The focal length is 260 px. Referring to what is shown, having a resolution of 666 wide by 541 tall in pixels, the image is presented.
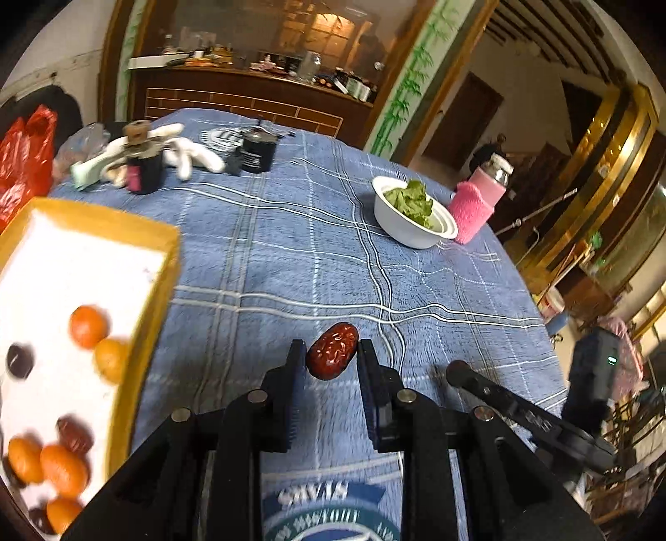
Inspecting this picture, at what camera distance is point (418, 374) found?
22.5cm

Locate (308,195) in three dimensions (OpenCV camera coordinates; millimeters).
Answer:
(-34, -121, 353)

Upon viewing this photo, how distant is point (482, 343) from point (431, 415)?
0.929ft

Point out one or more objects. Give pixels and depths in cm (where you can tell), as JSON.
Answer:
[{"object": "black jar", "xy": [258, 152], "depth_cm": 33.6}, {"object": "dark cherry", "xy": [20, 360]}, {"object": "wrinkled red date", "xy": [333, 351], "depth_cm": 13.5}, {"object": "yellow-rimmed white tray", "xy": [162, 266], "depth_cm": 15.7}, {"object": "red bag", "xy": [21, 162]}, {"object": "small dark bottle", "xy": [144, 167], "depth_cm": 22.1}]

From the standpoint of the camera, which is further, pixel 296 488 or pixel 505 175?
pixel 505 175

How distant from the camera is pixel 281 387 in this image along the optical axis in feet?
0.271

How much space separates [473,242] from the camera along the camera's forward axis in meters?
0.477

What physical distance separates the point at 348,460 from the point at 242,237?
0.755 ft

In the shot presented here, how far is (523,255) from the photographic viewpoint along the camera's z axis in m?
1.701

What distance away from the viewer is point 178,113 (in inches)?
16.97

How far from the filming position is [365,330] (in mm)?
236

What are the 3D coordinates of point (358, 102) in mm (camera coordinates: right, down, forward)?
(115, -766, 910)

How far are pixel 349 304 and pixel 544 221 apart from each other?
86.01 inches

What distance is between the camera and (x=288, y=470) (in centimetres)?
13.4

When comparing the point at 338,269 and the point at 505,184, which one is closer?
the point at 338,269

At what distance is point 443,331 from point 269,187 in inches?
11.58

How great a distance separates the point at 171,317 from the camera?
0.572 feet

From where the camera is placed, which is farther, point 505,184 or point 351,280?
point 505,184
